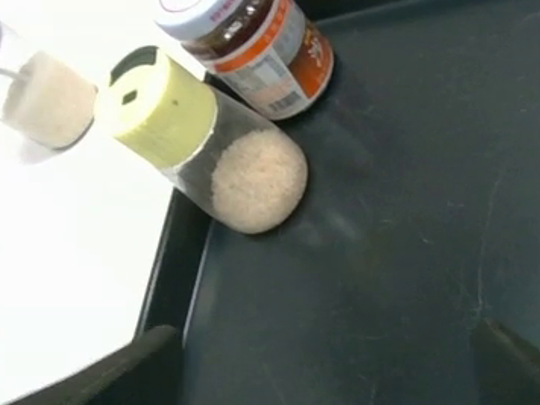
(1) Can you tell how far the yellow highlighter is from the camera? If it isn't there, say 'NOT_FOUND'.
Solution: NOT_FOUND
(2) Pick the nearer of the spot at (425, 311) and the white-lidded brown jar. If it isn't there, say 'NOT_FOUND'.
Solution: the spot at (425, 311)
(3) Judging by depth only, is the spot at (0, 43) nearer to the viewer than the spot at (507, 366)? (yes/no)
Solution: no
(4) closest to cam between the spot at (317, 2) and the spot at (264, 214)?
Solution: the spot at (264, 214)
